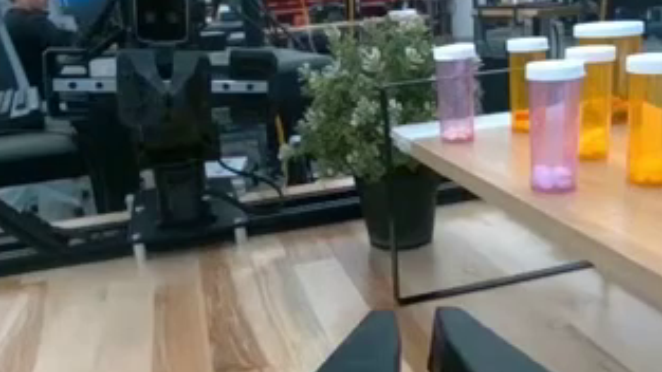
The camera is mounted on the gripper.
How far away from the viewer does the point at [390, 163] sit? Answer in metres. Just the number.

0.595

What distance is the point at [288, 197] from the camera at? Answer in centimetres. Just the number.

83.4

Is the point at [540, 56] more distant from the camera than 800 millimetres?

no

